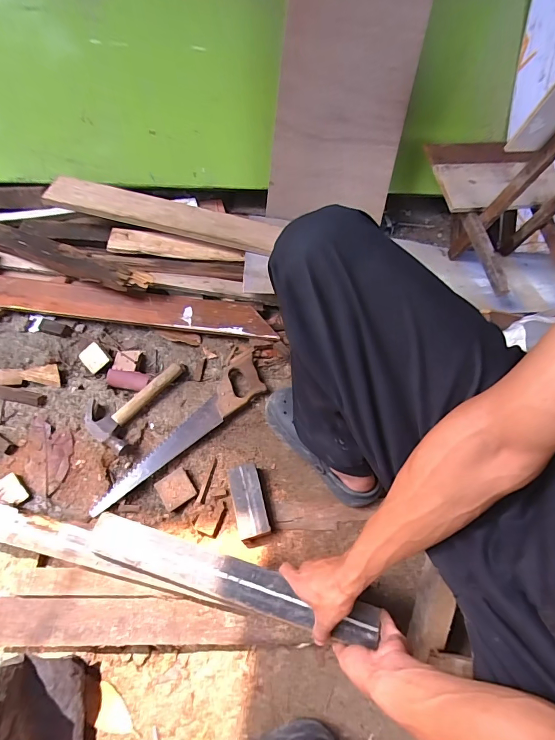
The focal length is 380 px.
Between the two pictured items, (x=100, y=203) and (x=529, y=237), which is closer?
(x=100, y=203)

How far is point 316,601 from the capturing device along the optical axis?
0.475m

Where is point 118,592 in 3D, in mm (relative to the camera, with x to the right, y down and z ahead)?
(-242, 340, 584)

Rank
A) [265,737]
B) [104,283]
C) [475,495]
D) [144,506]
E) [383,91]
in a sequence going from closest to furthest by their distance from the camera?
[475,495]
[265,737]
[144,506]
[104,283]
[383,91]

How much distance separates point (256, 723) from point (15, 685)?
33.1cm

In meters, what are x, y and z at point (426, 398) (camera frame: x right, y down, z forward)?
(0.153, 0.030, 0.392)

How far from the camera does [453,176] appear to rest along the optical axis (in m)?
1.041

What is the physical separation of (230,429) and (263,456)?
0.303ft

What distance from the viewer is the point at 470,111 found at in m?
1.309

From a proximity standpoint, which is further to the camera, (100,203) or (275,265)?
(100,203)

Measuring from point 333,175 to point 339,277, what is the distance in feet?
2.636

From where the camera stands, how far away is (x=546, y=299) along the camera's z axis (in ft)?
3.316

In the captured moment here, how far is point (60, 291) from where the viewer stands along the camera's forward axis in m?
0.871

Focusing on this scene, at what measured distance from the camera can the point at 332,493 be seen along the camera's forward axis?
2.394ft

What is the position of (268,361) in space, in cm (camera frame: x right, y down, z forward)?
(-2.2, -1.9, 87.6)

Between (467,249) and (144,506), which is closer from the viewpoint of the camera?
(144,506)

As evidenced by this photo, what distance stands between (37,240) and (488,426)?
0.976m

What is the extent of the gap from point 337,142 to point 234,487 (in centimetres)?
88.6

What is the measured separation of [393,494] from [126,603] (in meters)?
0.463

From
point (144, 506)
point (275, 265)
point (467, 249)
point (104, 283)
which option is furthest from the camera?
point (467, 249)

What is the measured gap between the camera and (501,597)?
1.095 feet

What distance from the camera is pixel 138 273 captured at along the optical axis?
0.842 meters

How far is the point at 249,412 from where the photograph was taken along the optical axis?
0.811 m
